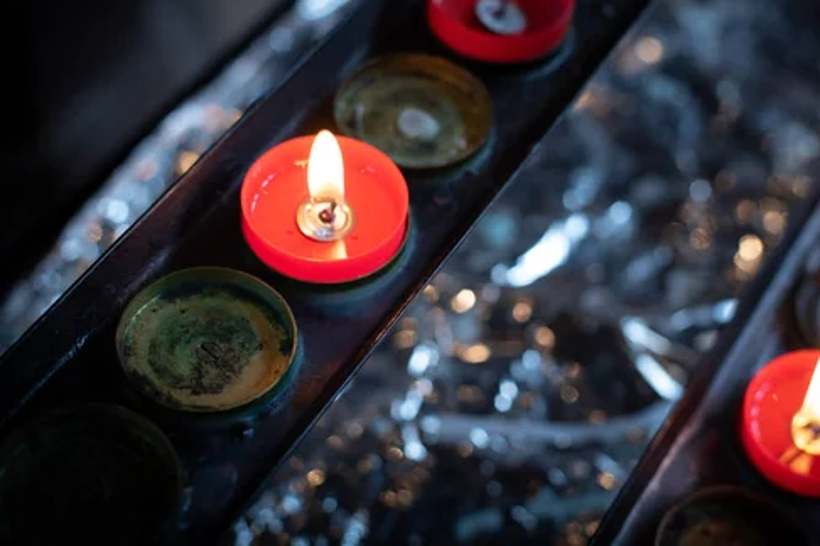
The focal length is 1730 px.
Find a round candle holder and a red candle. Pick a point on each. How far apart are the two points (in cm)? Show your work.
Round candle holder: at (208, 341), depth ≈ 39.3 cm
Red candle: at (324, 209), depth ≈ 41.2 cm
Gap in the image plane ≈ 3.9 cm
Depth gap = 41.2 - 39.3 = 1.9 cm
Distance = sqrt(gap in the image plane^2 + depth gap^2) = sqrt(3.9^2 + 1.9^2) = 4.3 cm
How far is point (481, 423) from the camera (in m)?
0.467
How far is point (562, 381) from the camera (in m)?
0.479
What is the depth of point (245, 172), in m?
0.417
